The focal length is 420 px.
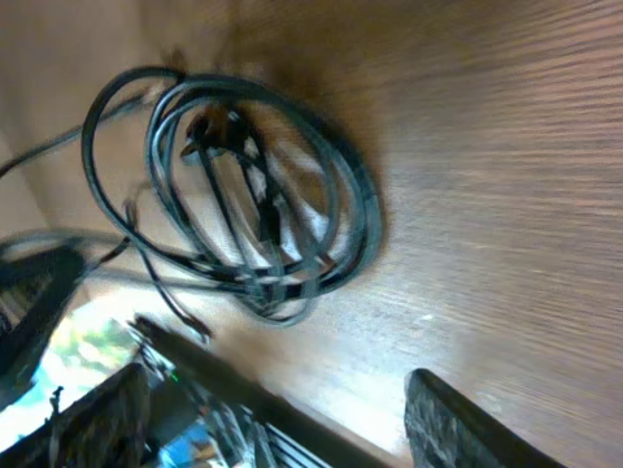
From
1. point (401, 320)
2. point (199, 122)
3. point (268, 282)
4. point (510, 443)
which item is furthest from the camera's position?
point (268, 282)

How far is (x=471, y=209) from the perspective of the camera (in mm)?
161

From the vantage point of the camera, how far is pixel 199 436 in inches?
17.80

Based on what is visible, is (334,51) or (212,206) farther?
(212,206)

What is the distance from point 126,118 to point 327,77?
0.230m

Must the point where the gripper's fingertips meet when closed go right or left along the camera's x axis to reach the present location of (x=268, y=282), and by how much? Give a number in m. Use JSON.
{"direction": "left", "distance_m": 0.021}

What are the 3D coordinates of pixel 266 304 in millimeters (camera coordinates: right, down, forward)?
(-31, 49, 291)

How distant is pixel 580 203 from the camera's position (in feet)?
0.440

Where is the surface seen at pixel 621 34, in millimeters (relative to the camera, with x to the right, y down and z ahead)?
(77, -50, 110)

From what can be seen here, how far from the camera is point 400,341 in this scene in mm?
223

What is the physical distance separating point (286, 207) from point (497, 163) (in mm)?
117

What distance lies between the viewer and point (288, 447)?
354 mm

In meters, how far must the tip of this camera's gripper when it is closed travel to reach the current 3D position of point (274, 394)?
0.304

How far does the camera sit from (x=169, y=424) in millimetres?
428

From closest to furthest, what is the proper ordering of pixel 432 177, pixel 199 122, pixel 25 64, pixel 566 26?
pixel 566 26, pixel 432 177, pixel 199 122, pixel 25 64

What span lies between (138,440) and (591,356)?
0.496ft

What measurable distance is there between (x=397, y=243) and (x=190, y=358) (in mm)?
400

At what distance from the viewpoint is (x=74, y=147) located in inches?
18.92

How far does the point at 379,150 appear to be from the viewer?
0.582 ft

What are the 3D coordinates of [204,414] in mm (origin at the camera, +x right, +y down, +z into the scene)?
(-115, 192, 443)

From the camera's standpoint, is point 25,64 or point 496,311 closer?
point 496,311

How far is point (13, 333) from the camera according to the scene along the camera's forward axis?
0.201 m

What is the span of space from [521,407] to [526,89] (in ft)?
0.437

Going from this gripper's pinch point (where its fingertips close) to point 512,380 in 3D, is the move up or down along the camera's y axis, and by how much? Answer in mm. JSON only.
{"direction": "down", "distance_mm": 27}

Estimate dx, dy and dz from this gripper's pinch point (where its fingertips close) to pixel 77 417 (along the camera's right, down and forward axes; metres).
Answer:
(-0.030, -0.005, -0.030)

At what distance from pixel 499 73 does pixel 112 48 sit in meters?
0.282

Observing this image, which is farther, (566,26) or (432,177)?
(432,177)
